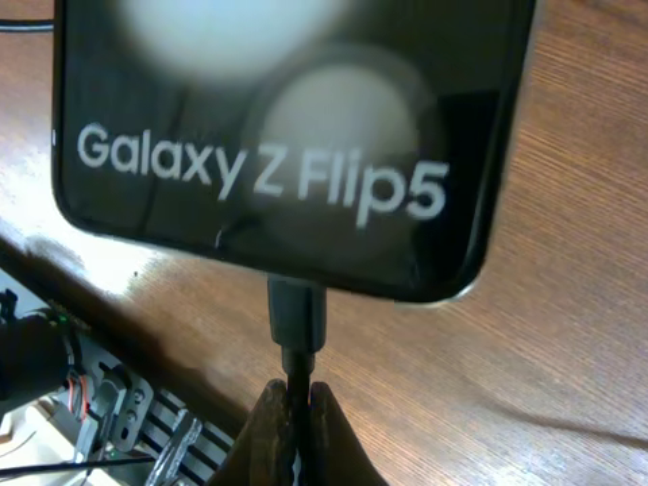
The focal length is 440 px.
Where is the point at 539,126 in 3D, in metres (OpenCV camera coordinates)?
(0.116, -0.063, 0.242)

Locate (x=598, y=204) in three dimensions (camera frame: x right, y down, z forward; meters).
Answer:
(0.145, -0.020, 0.237)

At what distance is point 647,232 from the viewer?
0.23m

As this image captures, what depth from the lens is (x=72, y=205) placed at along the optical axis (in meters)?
0.07

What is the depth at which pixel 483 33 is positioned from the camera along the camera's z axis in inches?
2.02

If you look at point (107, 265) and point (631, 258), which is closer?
point (631, 258)

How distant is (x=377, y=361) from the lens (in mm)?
286

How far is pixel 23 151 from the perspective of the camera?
0.37 metres

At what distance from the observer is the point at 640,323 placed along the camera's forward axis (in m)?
0.24

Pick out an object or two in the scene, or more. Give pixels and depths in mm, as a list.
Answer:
- phone [280,135]: 60 mm

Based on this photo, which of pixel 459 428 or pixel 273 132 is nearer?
pixel 273 132

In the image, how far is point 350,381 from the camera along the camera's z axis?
0.962 ft

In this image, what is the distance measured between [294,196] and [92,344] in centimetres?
33.0

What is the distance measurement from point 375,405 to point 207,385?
130mm

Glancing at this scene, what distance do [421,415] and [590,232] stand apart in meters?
0.15

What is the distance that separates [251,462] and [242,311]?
25.9 centimetres

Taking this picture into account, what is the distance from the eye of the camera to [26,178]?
37.0 centimetres

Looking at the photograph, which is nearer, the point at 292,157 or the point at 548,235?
the point at 292,157
